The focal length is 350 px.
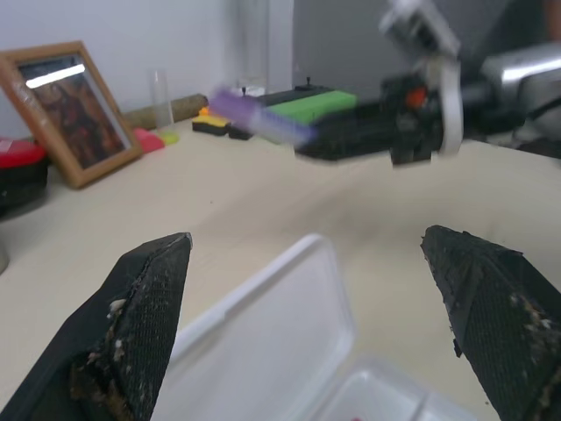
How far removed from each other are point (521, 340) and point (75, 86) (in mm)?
563

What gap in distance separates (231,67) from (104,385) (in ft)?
2.681

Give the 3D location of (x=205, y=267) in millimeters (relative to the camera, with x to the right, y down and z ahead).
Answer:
(-68, 51, 317)

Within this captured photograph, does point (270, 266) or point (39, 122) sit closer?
point (270, 266)

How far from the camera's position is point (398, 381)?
0.222 metres

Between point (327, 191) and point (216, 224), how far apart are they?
145 millimetres

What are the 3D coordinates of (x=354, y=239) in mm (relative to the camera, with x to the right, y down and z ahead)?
(74, 28, 347)

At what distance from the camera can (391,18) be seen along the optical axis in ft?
0.655

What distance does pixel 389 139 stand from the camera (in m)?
0.240

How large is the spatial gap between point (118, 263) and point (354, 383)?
0.639ft

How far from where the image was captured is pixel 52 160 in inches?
17.50

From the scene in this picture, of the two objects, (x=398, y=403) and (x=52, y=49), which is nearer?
(x=398, y=403)

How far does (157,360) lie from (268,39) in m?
0.807

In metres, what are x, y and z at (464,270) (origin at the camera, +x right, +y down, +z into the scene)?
(0.044, 0.014, 0.081)

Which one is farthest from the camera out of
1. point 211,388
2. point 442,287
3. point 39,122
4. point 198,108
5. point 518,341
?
point 198,108

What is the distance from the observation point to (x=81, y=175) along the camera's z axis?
45.5 cm

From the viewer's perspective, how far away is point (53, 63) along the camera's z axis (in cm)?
45.3

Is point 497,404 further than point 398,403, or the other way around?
point 398,403

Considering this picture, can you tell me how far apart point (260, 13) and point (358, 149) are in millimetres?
630

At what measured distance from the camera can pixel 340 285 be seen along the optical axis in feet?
0.725

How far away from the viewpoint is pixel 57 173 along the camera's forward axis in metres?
0.496

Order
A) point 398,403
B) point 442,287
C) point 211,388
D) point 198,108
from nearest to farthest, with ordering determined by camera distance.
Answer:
point 442,287 < point 211,388 < point 398,403 < point 198,108

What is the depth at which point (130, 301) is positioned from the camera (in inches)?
2.53
